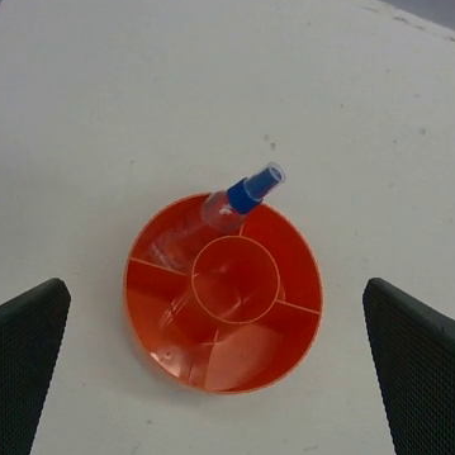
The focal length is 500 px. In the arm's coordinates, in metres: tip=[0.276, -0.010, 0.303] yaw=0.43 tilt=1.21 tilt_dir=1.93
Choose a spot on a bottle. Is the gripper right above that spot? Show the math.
Bottle: pixel (224, 209)
Spot straight below the gripper: (160, 370)
Offset right in the picture ≈ 0.038 m
Offset up in the picture ≈ 0.111 m
Picture right, in the arm's axes = (cos(yaw), sin(yaw)) = (cos(0.43), sin(0.43)) = (0.909, 0.417)
Picture up, in the arm's axes = (-sin(yaw), cos(yaw)) = (-0.417, 0.909)
Move = offset right * picture right + offset up * picture up = 0.038 * (0.909, 0.417) + 0.111 * (-0.417, 0.909) = (-0.012, 0.117) m
Target = tip + move = (0.276, -0.010) + (-0.012, 0.117) = (0.264, 0.107) m
Length of the move = sqrt((-0.012)^2 + 0.117^2) = 0.118 m
Lined up (within 0.02 m)? 0.118 >= 0.02, so no
